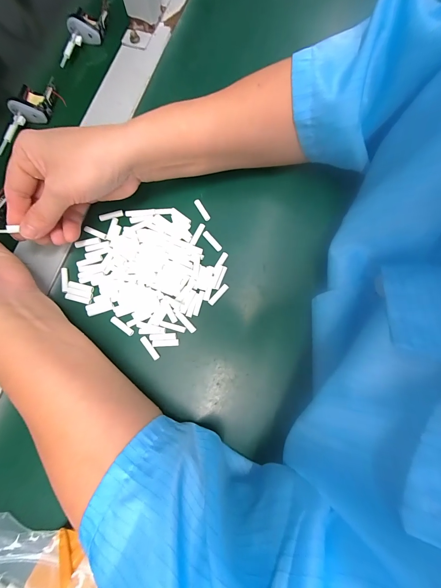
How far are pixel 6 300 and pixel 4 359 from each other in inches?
1.61

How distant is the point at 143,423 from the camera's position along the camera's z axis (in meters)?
0.171

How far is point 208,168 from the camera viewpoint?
0.233 metres

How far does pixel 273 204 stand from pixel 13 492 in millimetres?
329

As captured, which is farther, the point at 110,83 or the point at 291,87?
the point at 110,83

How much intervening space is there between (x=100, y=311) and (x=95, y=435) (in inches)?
4.28

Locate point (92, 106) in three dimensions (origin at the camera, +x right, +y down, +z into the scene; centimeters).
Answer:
(-13.7, -20.0, 27.3)

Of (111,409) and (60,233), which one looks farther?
(60,233)

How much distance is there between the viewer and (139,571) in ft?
0.381

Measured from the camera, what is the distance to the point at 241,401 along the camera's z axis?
21.6 cm

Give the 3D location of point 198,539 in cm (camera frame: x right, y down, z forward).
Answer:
(-1.2, 13.1, 13.6)

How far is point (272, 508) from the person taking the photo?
5.00 inches

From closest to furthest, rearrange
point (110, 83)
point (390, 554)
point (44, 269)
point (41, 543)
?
point (390, 554)
point (41, 543)
point (44, 269)
point (110, 83)

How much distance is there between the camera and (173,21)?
0.997 feet

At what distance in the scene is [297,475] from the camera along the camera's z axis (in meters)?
0.131

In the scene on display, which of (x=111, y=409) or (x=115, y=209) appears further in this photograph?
(x=115, y=209)

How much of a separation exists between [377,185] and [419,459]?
177mm

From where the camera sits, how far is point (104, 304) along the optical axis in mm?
231

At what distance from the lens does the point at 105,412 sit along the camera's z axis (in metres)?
0.161

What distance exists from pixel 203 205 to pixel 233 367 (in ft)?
0.508

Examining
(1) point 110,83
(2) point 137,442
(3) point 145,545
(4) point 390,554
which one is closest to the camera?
(4) point 390,554

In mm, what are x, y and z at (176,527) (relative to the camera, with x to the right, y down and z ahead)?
(-22, 119, 130)
